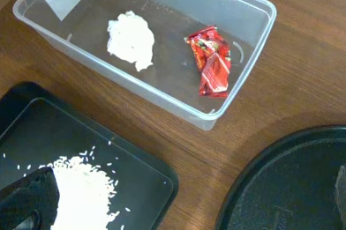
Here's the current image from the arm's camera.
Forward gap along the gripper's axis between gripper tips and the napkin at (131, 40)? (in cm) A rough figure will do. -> 34 centimetres.
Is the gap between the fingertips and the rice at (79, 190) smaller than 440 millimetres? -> Yep.
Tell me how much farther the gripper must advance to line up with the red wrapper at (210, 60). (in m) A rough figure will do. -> 0.32 metres.
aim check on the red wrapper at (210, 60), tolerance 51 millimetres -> Nope.
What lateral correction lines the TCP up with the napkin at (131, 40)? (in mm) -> Left by 104 millimetres.
